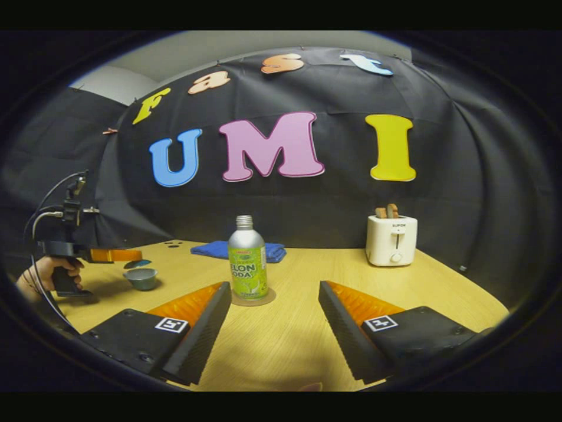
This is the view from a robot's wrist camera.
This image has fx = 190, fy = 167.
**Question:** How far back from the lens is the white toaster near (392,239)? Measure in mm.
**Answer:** 382 millimetres, roughly.

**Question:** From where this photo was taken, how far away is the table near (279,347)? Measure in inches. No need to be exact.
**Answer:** That's 6 inches.

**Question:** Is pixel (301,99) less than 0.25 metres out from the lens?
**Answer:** Nope.

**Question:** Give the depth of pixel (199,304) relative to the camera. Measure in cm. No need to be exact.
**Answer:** Looks like 9 centimetres.

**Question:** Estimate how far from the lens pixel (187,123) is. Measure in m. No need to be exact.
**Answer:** I'd estimate 0.64 metres.

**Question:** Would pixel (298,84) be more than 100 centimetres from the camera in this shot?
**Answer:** Nope.

